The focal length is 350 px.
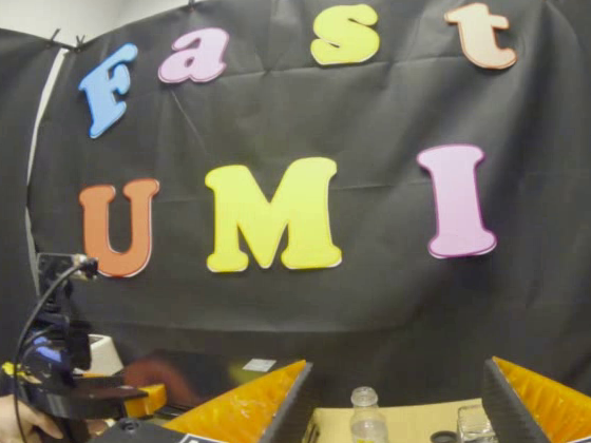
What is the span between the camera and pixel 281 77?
2.820 ft

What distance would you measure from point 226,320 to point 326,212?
0.414 m

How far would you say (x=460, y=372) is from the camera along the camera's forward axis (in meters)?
0.690

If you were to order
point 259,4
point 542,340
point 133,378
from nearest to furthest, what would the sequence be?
point 133,378 < point 542,340 < point 259,4

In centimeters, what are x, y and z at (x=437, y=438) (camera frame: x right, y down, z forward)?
(22.8, 45.9, 46.3)

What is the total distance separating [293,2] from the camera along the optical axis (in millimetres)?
874

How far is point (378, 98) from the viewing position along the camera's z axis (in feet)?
2.640

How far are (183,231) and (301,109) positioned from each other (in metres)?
0.478

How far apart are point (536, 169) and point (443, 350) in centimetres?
57.9

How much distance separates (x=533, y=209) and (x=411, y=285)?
37.9cm

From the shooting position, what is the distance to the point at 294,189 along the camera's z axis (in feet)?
2.742

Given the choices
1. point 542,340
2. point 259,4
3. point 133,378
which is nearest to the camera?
point 133,378

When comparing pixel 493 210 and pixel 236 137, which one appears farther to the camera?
pixel 236 137

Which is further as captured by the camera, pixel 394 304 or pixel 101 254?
pixel 101 254

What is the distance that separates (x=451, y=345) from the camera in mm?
704

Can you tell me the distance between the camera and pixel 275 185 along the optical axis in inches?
33.37

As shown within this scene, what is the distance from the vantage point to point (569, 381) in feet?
1.928

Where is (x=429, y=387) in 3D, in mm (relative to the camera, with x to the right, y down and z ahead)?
(310, 480, 708)

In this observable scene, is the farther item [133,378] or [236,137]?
[236,137]

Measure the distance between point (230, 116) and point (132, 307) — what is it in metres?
0.664

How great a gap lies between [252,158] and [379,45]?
0.495m

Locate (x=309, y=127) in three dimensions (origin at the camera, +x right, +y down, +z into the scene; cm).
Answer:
(2.6, -27.1, 83.5)

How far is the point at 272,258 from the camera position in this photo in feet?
2.743
